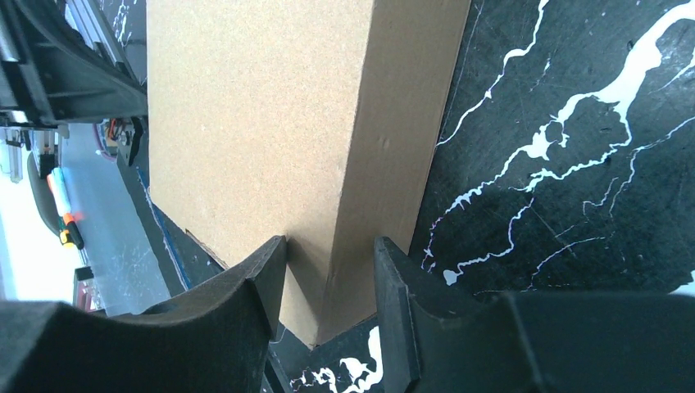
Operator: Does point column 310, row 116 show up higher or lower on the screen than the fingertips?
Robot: higher
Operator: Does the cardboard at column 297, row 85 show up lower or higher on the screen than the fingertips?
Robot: higher
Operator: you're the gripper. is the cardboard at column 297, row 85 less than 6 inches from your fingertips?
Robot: yes
